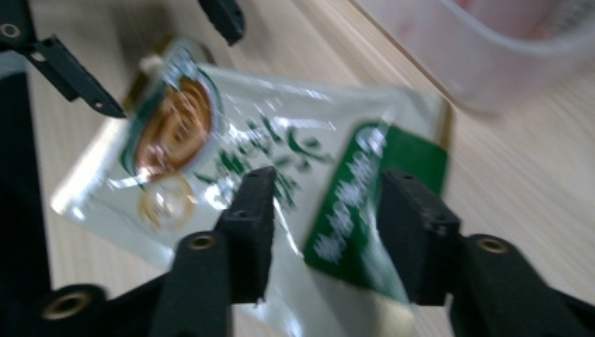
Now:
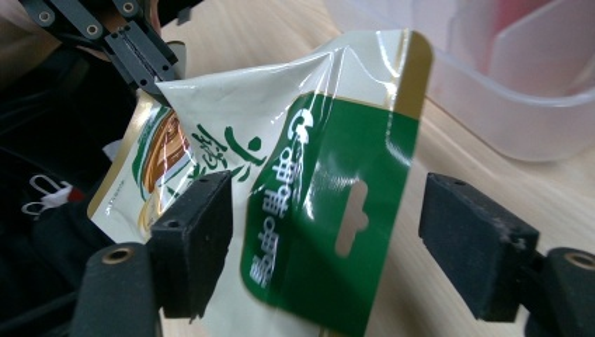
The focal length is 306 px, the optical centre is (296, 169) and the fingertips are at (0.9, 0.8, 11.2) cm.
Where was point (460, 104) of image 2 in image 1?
[428, 46]
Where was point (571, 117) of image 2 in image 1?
[536, 65]
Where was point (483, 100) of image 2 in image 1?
[457, 40]
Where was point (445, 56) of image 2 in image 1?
out of view
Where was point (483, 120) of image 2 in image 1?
[450, 63]
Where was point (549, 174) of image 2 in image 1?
[494, 125]
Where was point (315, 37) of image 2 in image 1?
out of view
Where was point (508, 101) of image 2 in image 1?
[486, 42]
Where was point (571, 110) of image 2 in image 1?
[540, 58]
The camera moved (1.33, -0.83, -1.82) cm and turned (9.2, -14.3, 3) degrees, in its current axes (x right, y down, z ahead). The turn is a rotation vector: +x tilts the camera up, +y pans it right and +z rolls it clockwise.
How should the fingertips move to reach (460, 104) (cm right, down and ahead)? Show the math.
Match in image 1: (428, 46)
Lens distortion: small
Without the rotation = (428, 46) rotated by (-9.2, 14.3, -3) degrees = (514, 77)
Shift in x = 514 - 460 = 54 px
Pixels from centre = 514 - 296 = 218 px
Depth = (focal length * move right - pixels from centre * move ahead) / shift = (306 * 1.33 - 218 * (-1.82)) / 54 = (406.98 - (-396.76)) / 54 = 803.74 / 54 = 14.9 cm
Right of the camera = (x - centre x) * depth / focal length = (460 - 296) * 14.9 / 306 = 8.0 cm
Down from the camera = (y - centre y) * depth / focal length = (104 - 169) * 14.9 / 306 = -3.2 cm
From the fingertips = (right, down, depth) - fingertips = (8.0, -3.2, 14.9) - (0.9, 0.8, 11.2) = (7.1, -4.0, 3.7) cm
Between the fingers? no
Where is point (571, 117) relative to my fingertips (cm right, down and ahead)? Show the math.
Match in image 1: (536, 65)
Lens distortion: small
Without the rotation = (536, 65) rotated by (-9.2, 14.3, -3) degrees = (667, 80)
Shift in x = 667 - 571 = 96 px
Pixels from centre = 667 - 296 = 371 px
Depth = (focal length * move right - pixels from centre * move ahead) / shift = (306 * 1.33 - 371 * (-1.82)) / 96 = (406.98 - (-675.22)) / 96 = 1082.2 / 96 = 11.3 cm
Right of the camera = (x - centre x) * depth / focal length = (571 - 296) * 11.3 / 306 = 10.2 cm
Down from the camera = (y - centre y) * depth / focal length = (117 - 169) * 11.3 / 306 = -1.9 cm
From the fingertips = (right, down, depth) - fingertips = (10.2, -1.9, 11.3) - (0.9, 0.8, 11.2) = (9.3, -2.7, 0.1) cm
Between the fingers? no
